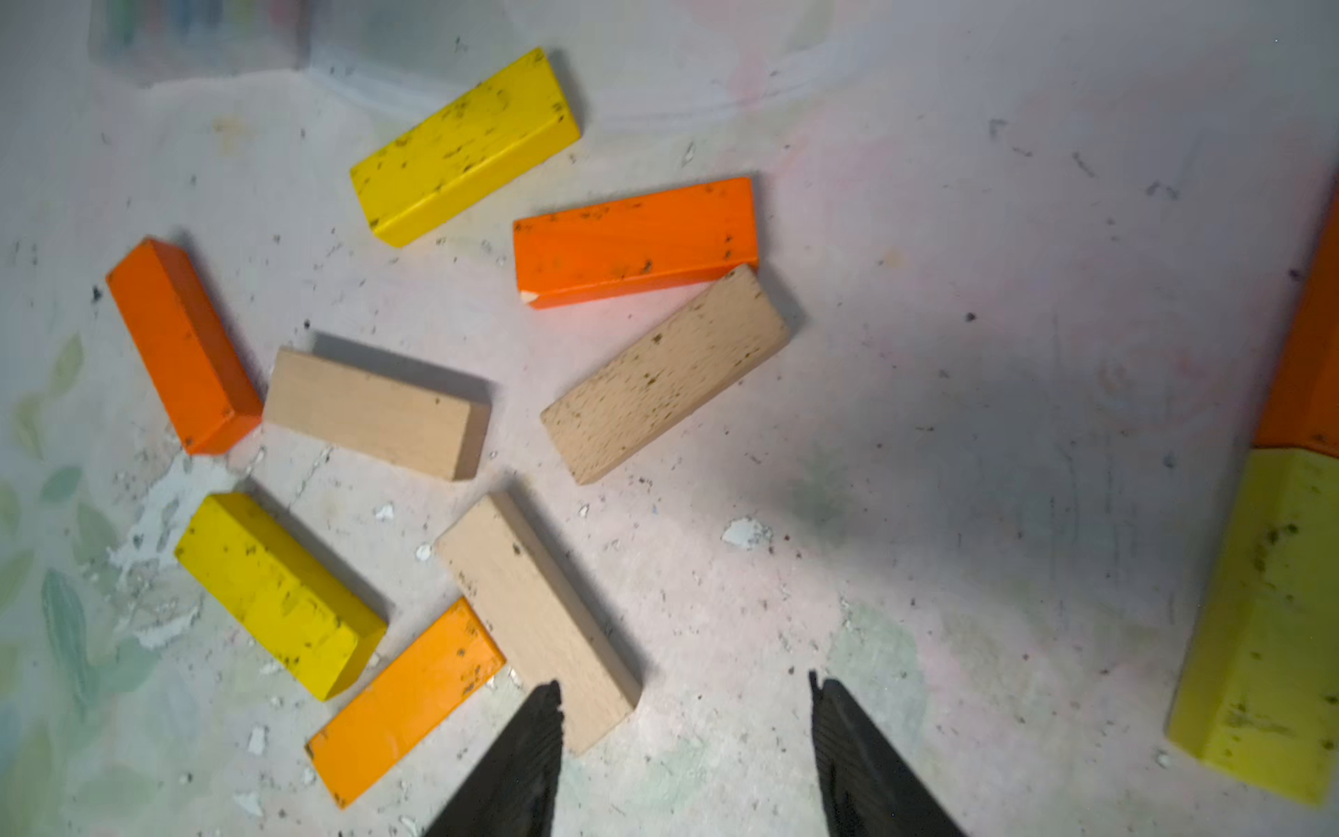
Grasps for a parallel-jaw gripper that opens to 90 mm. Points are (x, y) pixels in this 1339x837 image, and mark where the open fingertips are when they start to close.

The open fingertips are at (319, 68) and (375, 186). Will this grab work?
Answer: No

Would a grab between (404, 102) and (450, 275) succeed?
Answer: Yes

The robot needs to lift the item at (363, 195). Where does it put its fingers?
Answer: [[447, 81], [499, 238]]

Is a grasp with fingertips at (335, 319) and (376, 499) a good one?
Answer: Yes

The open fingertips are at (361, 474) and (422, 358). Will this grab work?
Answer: Yes

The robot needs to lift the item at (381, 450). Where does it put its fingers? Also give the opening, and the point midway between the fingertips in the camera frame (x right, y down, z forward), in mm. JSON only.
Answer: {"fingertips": [[366, 478], [400, 349]], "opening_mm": 52, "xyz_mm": [-123, -8, 197]}

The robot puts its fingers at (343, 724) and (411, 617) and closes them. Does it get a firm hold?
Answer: No

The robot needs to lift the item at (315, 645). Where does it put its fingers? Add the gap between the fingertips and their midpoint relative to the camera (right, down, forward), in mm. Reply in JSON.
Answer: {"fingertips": [[236, 631], [312, 510]], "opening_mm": 61, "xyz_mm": [-174, 55, 202]}

